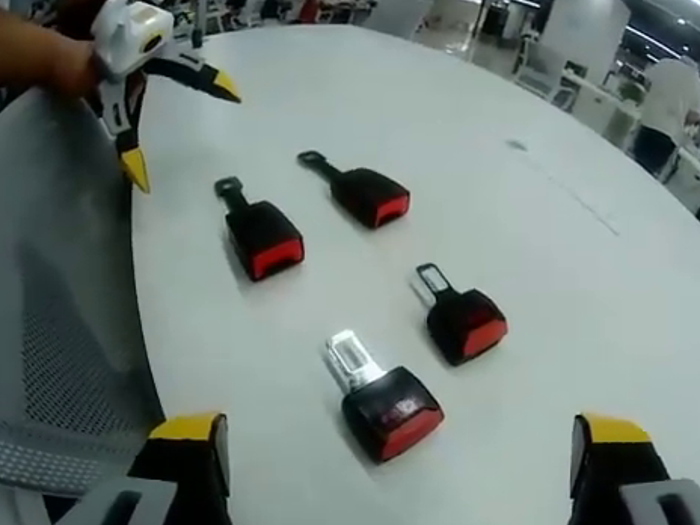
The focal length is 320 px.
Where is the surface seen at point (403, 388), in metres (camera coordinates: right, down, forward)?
(0.031, 0.075, 0.180)

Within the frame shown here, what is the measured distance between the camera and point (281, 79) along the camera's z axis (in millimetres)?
618

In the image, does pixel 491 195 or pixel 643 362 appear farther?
pixel 491 195

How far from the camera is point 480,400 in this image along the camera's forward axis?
7.92 inches

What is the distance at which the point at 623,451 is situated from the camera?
0.055 m

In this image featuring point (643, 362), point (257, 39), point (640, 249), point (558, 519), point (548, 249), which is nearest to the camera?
point (558, 519)

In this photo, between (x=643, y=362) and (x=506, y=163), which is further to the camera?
(x=506, y=163)

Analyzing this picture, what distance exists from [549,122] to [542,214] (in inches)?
21.35

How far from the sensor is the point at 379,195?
0.299 meters

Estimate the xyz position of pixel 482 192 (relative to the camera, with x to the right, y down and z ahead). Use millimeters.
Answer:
(172, -96, 391)

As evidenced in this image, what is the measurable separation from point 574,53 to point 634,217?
11.313 feet

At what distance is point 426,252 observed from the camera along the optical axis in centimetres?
30.0

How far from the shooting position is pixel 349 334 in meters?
0.231

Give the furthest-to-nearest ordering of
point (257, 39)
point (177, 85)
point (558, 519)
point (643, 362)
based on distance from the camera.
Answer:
point (257, 39)
point (177, 85)
point (643, 362)
point (558, 519)

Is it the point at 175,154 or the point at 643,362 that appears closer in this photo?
the point at 643,362

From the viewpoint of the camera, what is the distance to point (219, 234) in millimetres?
289

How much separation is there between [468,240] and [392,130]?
0.247 m

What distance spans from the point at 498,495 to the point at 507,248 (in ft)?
0.829

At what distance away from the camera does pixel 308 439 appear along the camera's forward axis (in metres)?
0.176

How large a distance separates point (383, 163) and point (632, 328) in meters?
0.377

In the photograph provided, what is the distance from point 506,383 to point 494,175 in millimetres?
327

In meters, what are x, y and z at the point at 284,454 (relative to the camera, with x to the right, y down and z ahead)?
(-0.043, 0.115, 0.167)

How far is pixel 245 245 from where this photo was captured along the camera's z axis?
24.0 centimetres
